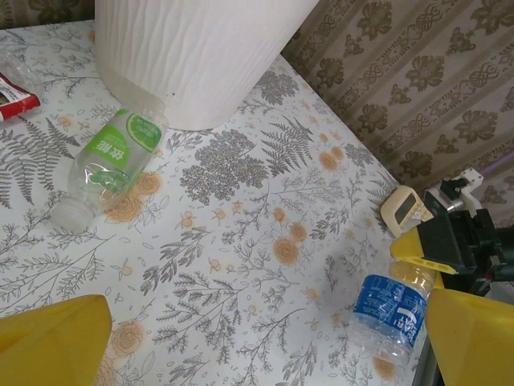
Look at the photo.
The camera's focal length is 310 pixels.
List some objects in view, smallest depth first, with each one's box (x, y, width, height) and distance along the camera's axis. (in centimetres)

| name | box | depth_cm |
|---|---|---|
| clear bottle green label | [85, 125, 45, 44] | 32.0 |
| red plastic package | [0, 53, 43, 68] | 33.6 |
| white trash bin | [95, 0, 224, 130] | 34.0 |
| clear bottle green label | [127, 114, 35, 38] | 34.7 |

